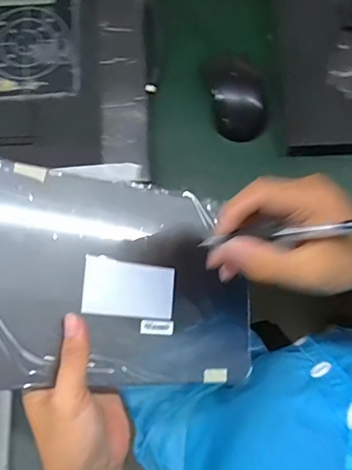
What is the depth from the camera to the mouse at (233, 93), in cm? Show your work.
Edges: (224, 54), (247, 142)
Physical size across the line of sight ≈ 10.5 cm
Size in pixels = √((247 − 224)² + (142 − 54)²) = 91 px
Focal length ≈ 440 px
Distance from the camera = focal length × physical size / size in pixels = 440 × 10.5 / 91 = 50.8 cm
